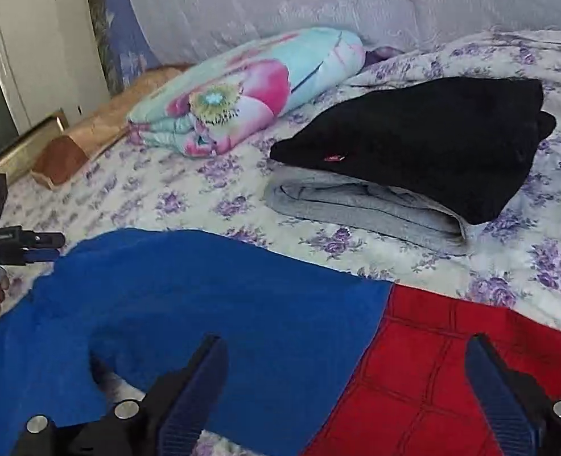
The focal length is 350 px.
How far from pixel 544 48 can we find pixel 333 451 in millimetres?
606

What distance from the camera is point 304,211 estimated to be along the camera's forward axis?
0.388m

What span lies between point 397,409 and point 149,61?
1.578 metres

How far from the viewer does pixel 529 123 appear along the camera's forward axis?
0.836 ft

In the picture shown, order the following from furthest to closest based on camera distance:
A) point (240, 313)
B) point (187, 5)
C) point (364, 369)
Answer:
point (187, 5) → point (240, 313) → point (364, 369)

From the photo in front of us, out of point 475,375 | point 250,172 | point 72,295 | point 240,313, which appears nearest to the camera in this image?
point 475,375

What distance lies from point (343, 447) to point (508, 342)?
127 mm

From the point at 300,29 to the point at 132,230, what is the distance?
614 millimetres

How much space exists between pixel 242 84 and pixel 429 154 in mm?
386

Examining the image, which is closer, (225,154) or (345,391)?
(345,391)

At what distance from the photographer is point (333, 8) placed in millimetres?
681

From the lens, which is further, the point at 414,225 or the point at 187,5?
the point at 187,5

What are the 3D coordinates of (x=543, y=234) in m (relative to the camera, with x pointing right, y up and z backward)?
(0.247, -0.003, -0.263)

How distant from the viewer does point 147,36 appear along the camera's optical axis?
1146 mm

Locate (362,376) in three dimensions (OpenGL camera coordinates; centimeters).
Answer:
(5.2, -10.0, -21.5)

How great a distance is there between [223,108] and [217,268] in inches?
12.19

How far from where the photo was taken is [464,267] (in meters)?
0.263

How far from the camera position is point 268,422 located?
20.7cm

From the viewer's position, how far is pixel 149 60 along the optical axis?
4.369ft

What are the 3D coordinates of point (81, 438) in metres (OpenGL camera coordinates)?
(-0.052, -0.049, -0.064)

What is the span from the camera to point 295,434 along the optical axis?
0.196 metres

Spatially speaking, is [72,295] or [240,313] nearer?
[240,313]

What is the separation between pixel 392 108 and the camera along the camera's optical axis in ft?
1.132
